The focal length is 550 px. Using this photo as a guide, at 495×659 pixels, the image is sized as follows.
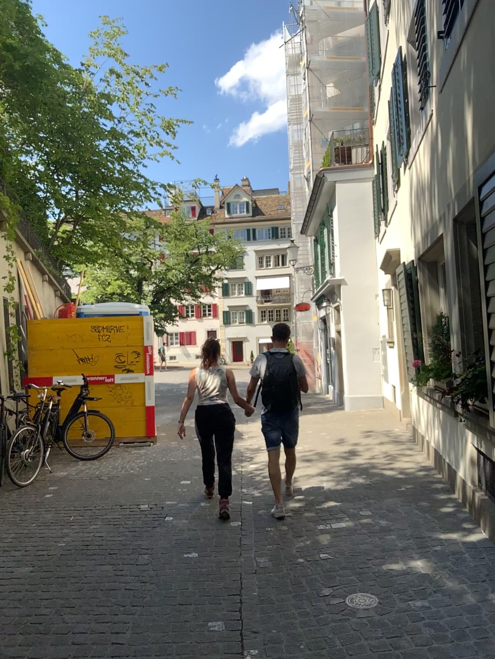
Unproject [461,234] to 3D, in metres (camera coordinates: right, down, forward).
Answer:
(1.65, -0.72, 4.28)

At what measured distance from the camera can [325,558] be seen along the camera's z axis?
3.81 metres

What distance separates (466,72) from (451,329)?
2058 mm

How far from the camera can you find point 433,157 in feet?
16.1

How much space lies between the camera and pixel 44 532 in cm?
459

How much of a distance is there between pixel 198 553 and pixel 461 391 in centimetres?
228

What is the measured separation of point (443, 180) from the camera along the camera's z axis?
4.56 m

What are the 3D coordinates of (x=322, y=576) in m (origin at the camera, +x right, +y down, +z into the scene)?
(0.47, 1.59, 3.52)

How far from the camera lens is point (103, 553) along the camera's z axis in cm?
409

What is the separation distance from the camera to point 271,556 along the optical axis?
3.94m

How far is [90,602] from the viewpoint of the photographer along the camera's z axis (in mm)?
3301

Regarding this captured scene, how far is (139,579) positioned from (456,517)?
2457 mm

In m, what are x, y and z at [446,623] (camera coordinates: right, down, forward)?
(1.01, 1.51, 2.83)

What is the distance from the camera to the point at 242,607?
10.5 ft

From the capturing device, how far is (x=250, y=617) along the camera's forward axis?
3.07 metres
